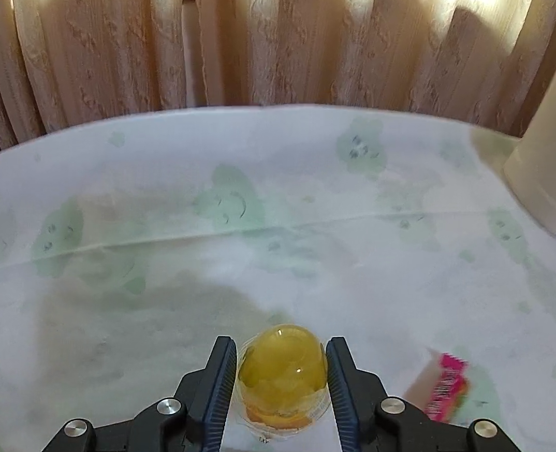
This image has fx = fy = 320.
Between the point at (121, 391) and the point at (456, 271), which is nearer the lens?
The point at (121, 391).
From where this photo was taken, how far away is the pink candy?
12.6 cm.
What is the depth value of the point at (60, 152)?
20.2 cm.
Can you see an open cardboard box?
No.
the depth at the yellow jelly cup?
9.9 cm.
